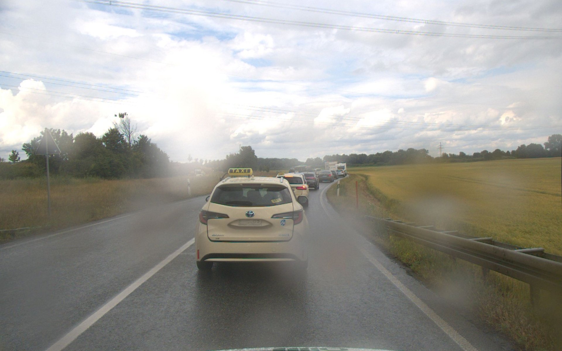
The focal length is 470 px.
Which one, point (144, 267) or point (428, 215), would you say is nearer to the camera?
point (144, 267)

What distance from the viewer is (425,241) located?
8.70m

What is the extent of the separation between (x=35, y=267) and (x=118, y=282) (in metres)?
2.10

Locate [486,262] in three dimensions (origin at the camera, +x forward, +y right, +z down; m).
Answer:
(6.10, 2.59, 1.10)

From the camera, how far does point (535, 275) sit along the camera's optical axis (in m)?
4.92

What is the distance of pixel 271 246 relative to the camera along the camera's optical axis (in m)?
6.44

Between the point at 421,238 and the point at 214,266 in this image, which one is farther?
the point at 421,238

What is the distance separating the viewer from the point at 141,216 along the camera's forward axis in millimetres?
16819

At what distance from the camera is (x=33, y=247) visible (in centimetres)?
982

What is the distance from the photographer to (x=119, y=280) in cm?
671

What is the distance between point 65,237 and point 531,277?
10006 mm

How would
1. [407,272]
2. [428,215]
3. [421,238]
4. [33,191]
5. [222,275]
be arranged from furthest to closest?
[33,191]
[428,215]
[421,238]
[407,272]
[222,275]

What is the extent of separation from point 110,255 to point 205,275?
2935mm

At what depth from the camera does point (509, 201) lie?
93.1ft

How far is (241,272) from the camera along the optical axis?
682 cm

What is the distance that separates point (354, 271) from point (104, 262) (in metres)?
4.31

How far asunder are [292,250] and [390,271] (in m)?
1.89

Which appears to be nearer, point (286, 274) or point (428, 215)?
point (286, 274)

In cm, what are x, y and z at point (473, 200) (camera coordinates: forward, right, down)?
(3004, 1192, 167)

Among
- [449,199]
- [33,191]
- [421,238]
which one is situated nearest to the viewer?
[421,238]

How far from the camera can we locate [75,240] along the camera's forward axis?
35.3ft

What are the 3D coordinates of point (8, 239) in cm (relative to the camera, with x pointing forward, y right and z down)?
(1082, -633, 146)

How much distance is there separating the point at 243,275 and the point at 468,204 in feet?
75.5
